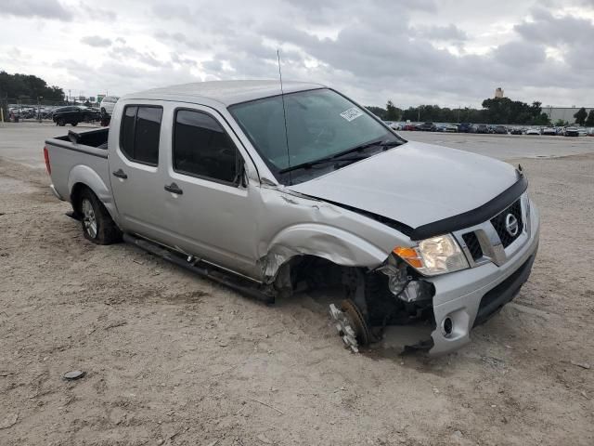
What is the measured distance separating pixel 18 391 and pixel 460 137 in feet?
147

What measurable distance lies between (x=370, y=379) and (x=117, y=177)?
3.27 metres

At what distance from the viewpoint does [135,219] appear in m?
5.12

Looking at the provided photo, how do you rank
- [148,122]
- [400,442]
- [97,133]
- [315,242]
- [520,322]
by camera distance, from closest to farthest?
[400,442] < [315,242] < [520,322] < [148,122] < [97,133]

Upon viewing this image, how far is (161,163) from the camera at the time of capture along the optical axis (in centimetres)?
455

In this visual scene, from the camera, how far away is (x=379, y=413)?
2.89 metres

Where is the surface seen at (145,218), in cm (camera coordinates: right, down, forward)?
(-143, -4, 495)

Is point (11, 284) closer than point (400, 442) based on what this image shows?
No

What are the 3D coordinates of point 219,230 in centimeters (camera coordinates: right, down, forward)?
(-61, 6, 411)

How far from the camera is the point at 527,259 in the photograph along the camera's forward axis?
3.59 metres

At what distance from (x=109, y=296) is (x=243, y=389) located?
2015 mm

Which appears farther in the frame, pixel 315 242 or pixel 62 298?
pixel 62 298

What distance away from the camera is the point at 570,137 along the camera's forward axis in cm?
5253

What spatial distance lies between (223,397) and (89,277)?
2610mm

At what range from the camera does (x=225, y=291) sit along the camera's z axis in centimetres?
463

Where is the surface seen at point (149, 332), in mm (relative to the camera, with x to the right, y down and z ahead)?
(-1100, 816, 3918)

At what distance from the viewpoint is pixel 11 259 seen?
556cm

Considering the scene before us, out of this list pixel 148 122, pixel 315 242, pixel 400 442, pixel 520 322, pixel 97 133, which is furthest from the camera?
pixel 97 133

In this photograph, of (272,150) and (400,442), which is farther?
(272,150)

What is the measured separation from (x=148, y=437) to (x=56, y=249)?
3868 millimetres

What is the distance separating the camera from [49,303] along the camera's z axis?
175 inches

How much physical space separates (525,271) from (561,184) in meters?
8.45

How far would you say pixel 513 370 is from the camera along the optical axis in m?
3.31
